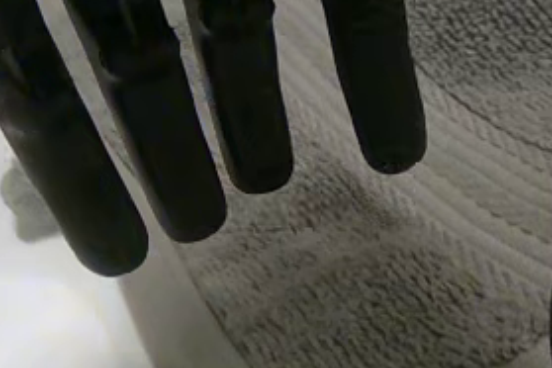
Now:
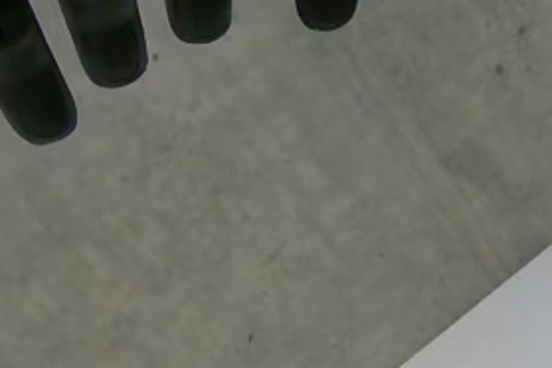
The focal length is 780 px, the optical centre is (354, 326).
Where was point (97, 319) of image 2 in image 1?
out of view
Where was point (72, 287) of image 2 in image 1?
out of view
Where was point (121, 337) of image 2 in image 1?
out of view
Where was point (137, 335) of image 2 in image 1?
out of view
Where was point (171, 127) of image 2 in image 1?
out of view
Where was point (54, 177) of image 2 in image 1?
out of view
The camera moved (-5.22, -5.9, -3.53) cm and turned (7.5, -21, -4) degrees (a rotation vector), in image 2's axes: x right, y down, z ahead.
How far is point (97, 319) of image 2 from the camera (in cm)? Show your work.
Match in image 1: out of view, so can't triangulate
Depth ≈ 63.0 cm
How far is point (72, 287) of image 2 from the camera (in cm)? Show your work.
Match in image 1: out of view, so can't triangulate
Depth ≈ 62.0 cm
